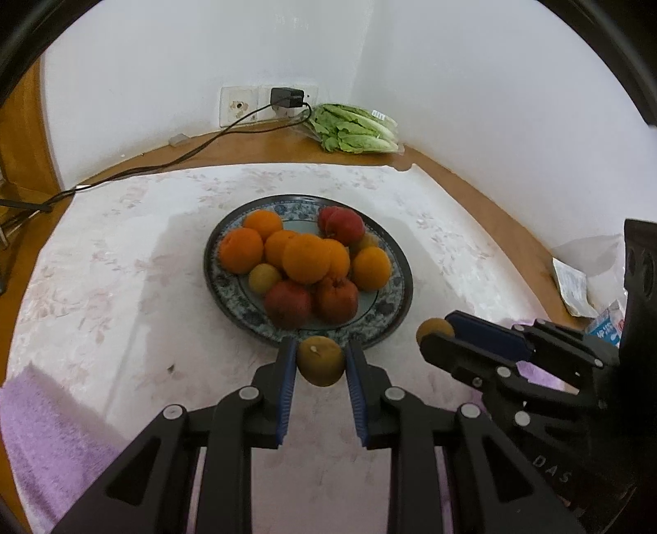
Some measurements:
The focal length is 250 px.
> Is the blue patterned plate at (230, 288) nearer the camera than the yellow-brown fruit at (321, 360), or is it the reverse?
The yellow-brown fruit
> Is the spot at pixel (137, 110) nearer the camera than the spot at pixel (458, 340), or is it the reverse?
The spot at pixel (458, 340)
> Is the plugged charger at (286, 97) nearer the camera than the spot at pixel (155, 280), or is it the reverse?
The spot at pixel (155, 280)
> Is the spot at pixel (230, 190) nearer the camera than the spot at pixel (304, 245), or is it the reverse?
The spot at pixel (304, 245)
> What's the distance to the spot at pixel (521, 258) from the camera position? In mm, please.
352 mm
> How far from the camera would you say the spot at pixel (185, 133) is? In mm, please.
368 mm
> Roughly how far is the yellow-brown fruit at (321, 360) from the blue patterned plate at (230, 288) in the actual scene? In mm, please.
101 mm
